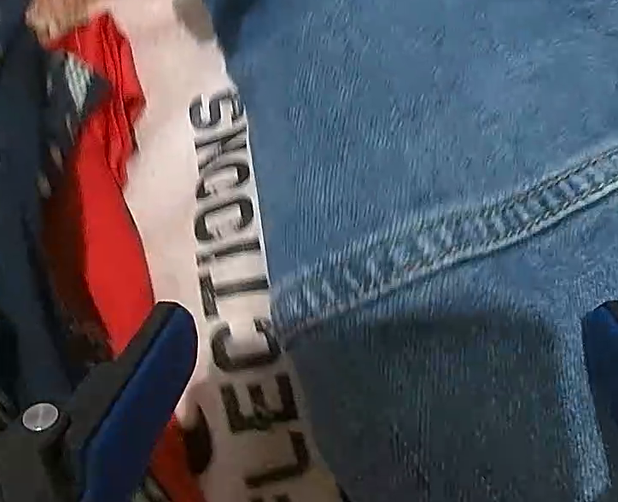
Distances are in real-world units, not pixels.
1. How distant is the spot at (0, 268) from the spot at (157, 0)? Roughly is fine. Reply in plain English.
As the crow flies, the spot at (157, 0) to the spot at (0, 268) is 186 millimetres.
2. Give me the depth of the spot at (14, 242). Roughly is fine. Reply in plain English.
In this image, the depth of the spot at (14, 242) is roughly 138 millimetres.
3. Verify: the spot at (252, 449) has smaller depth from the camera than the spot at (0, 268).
No.
